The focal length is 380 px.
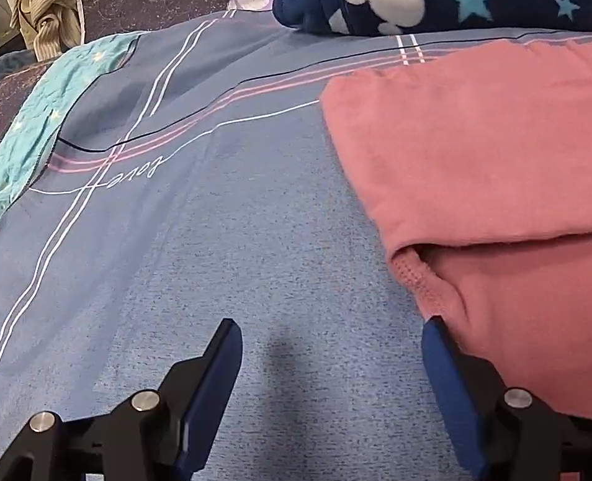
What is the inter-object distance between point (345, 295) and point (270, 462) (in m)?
0.068

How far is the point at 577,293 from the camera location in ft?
0.358

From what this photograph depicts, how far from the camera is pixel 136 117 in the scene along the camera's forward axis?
0.404 metres

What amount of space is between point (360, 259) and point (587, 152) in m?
0.133

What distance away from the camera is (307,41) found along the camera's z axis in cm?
40.0

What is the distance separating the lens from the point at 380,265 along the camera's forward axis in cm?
15.0

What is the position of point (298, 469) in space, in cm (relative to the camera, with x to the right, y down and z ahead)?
(-0.1, 7.3, 10.6)

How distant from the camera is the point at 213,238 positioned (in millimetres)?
194

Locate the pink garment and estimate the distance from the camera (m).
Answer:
(588,172), 0.142 m

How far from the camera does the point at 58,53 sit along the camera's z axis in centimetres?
86.3

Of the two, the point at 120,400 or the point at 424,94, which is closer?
the point at 120,400

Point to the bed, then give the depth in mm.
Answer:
(228,210), 206 mm

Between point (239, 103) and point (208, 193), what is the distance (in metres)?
0.111

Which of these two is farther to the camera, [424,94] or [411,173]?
[424,94]

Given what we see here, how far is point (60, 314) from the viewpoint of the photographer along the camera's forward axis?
206mm

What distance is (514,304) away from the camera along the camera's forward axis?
115 millimetres

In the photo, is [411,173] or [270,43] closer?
[411,173]

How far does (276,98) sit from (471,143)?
0.160 metres

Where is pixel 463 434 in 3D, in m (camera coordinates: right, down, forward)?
(0.035, 0.043, 0.070)
